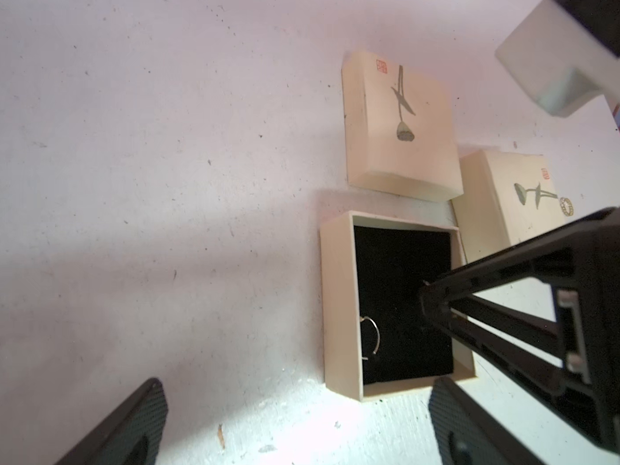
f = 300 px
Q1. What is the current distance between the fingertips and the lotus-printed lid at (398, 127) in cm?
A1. 17.2

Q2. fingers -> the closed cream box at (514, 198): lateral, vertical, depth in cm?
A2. right by 16.1; up by 0.8; forward by 14.2

